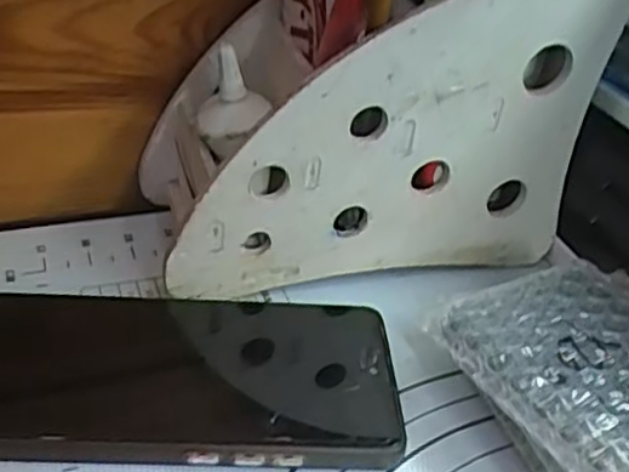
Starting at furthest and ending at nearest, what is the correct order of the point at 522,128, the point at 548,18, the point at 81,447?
the point at 522,128 → the point at 548,18 → the point at 81,447

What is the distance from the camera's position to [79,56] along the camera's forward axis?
331mm

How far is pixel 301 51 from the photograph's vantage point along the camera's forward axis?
1.066 ft

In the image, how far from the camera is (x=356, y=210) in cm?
33.6

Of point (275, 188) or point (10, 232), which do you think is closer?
point (275, 188)

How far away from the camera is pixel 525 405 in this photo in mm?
261

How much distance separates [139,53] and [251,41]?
4.9 centimetres

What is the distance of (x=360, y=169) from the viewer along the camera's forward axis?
0.322 m

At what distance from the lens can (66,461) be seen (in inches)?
10.43

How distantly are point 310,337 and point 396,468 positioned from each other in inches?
3.87

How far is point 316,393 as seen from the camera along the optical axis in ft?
1.290

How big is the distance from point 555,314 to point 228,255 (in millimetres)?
130

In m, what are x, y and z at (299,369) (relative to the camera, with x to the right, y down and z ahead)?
(-0.007, 0.064, 0.381)

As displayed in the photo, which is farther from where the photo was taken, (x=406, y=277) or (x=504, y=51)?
(x=406, y=277)

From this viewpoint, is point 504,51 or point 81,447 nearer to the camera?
point 81,447

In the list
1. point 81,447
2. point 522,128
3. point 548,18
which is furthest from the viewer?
point 522,128

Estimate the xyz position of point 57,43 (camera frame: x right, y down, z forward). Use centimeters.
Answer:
(-10.6, -8.0, 32.0)

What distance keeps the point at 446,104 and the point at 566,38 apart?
53mm

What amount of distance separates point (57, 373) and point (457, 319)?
0.852 ft

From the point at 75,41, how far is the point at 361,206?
13.8 centimetres

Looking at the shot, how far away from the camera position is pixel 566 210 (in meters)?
0.371

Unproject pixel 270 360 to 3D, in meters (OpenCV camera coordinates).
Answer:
(-0.021, 0.059, 0.373)

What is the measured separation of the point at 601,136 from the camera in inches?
13.55
